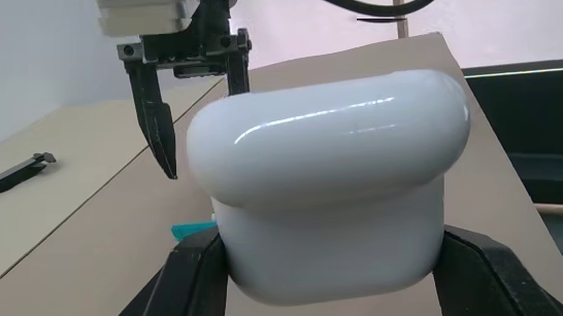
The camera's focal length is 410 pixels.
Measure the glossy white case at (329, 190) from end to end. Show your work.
Actual size ≈ 4.6 cm
Endpoints: (214, 207), (442, 175)
Size in the image = sqrt((442 - 214)^2 + (207 - 175)^2) = 230 px
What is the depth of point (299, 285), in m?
0.089
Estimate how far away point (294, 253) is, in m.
0.086
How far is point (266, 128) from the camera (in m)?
0.068
